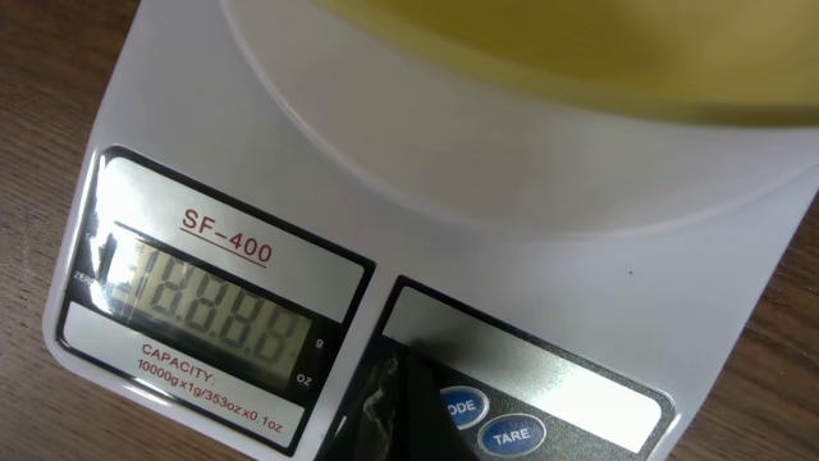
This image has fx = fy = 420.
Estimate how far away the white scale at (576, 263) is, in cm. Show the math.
Real size ≈ 15.4 cm
Edge pixels: (79, 179), (732, 343)
Size in the image = sqrt((732 - 79)^2 + (343 - 179)^2) = 673 px
Distance from the camera = focal length * real size / size in the image = 420 * 15.4 / 673 = 9.6 cm
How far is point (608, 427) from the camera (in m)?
0.09
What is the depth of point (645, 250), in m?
0.09
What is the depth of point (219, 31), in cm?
9.1
